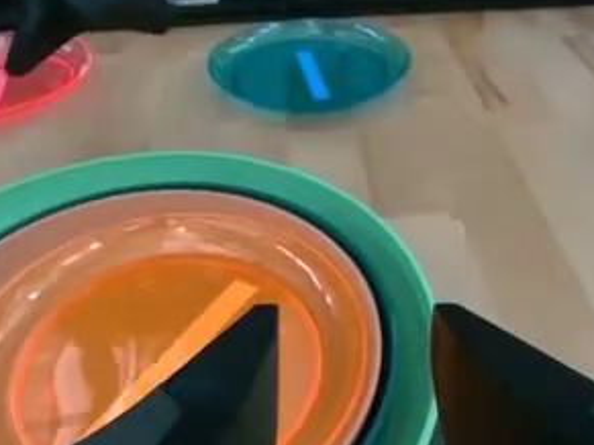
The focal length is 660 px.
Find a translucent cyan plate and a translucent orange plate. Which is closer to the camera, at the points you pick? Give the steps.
Translucent cyan plate: at (311, 66), depth ≈ 51.5 cm
Translucent orange plate: at (78, 311), depth ≈ 28.6 cm
Depths: 28.6 < 51.5
Closer: translucent orange plate
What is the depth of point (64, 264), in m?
0.298
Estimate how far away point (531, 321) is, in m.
0.301
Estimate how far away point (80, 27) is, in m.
0.377
